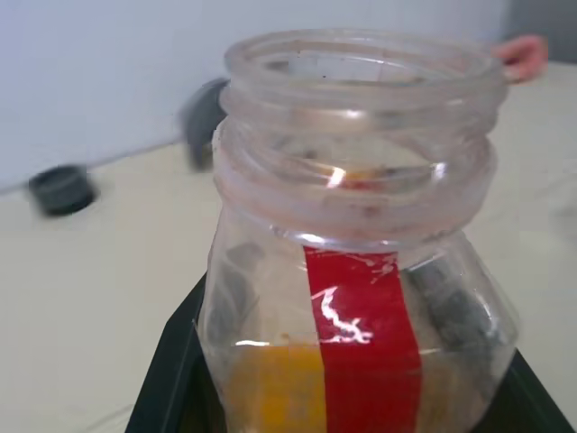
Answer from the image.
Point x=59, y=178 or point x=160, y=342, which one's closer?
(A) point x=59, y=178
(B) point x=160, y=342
B
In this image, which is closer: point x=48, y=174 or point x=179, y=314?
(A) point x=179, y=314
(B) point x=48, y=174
A
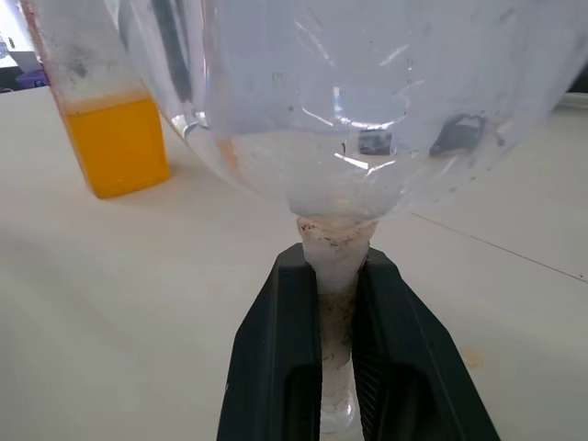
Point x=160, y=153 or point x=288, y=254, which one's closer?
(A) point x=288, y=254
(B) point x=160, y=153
A
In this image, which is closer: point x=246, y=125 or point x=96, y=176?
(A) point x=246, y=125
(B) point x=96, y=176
A
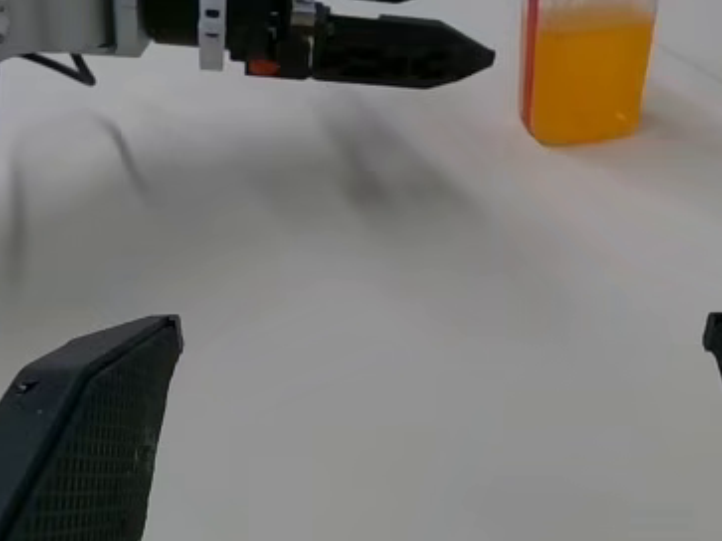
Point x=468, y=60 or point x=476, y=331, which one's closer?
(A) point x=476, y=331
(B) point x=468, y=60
A
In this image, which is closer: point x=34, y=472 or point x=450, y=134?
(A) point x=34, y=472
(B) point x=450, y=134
A
